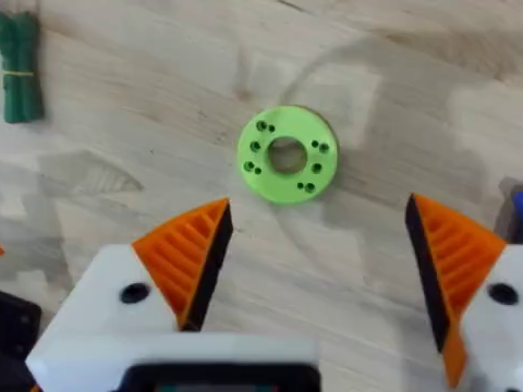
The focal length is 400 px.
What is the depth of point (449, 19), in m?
0.326
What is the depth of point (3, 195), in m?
0.406
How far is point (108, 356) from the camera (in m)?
0.119
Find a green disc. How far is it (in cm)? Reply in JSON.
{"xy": [287, 155], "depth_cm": 36.3}
